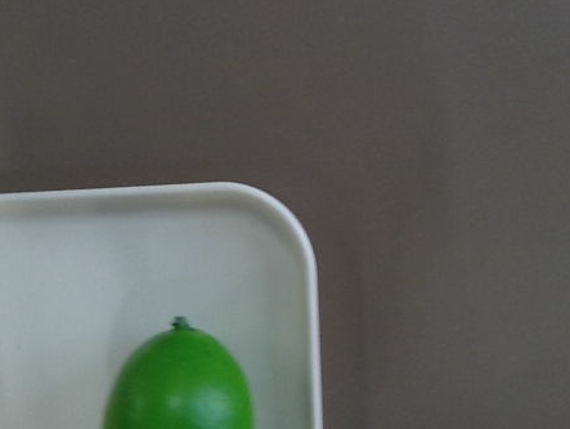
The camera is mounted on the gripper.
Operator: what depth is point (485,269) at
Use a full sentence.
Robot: Along the camera's viewing axis, point (485,269) is 22.1 cm out.
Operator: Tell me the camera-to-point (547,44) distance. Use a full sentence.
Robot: From where the picture was taken, point (547,44) is about 20.8 cm away.
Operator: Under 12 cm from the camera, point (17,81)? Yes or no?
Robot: No
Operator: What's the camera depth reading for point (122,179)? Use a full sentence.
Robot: From where the picture was taken, point (122,179) is about 23.5 cm away.
